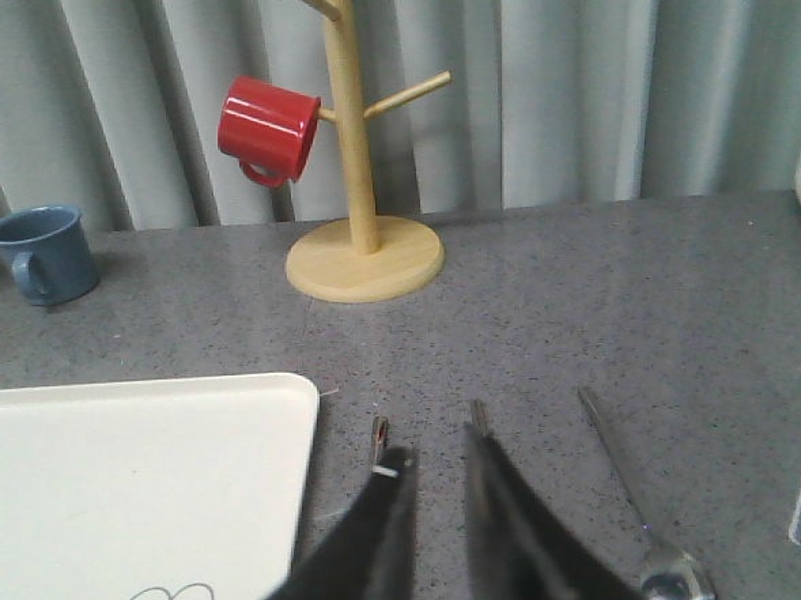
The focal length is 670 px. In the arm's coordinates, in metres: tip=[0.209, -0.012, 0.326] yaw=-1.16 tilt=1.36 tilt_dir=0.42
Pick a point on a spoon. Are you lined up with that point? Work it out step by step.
Spoon: pixel (616, 456)
Going straight down, the gripper lands: below the image
Offset right in the image: about 0.089 m
Offset up in the image: about 0.219 m
Image right, in the arm's axes = (cos(yaw), sin(yaw)) = (cos(-1.16), sin(-1.16)) = (0.399, -0.917)
Image up, in the arm's axes = (-sin(yaw), cos(yaw)) = (0.917, 0.399)
Move = offset right * image right + offset up * image up = 0.089 * (0.399, -0.917) + 0.219 * (0.917, 0.399) = (0.236, 0.006) m
New position = tip + move = (0.209, -0.012) + (0.236, 0.006) = (0.445, -0.006) m
Length of the move = sqrt(0.236^2 + 0.006^2) = 0.236 m
Lined up (within 0.02 m)? 0.236 >= 0.02, so no
